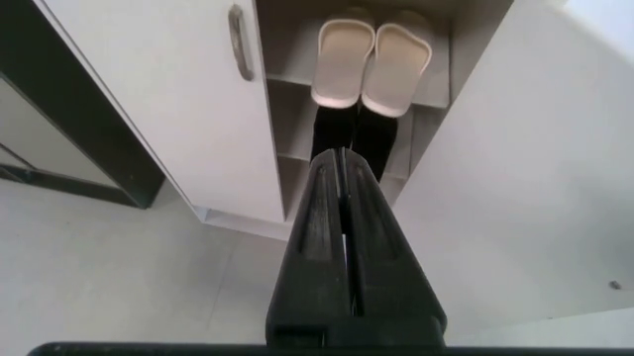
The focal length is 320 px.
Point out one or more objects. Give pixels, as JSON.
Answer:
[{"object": "top shelf", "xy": [426, 94]}]

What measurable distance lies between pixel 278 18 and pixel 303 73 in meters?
0.142

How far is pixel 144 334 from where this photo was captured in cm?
91.0

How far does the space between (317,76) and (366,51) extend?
3.62 inches

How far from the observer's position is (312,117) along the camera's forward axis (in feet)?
2.567

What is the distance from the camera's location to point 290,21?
1.948 ft

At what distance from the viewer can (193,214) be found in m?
1.066

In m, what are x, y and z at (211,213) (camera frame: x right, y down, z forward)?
(-0.343, 0.121, 1.069)

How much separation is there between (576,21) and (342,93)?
29.4cm

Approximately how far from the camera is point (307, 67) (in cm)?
54.7

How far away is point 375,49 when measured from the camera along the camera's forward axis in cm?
52.6

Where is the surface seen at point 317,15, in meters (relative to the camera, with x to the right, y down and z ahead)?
(0.005, -0.301, 0.599)

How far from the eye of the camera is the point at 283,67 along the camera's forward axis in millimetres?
547

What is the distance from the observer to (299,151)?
750 millimetres
